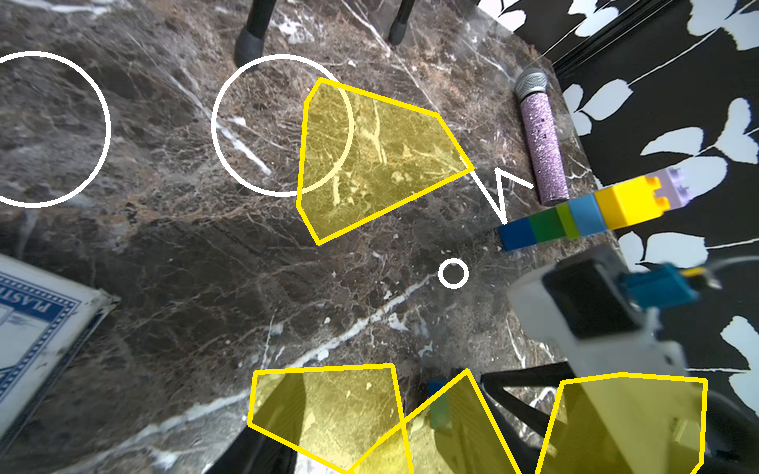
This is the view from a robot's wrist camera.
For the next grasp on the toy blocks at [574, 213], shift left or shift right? Right
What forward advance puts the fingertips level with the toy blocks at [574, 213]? About 15.1 cm
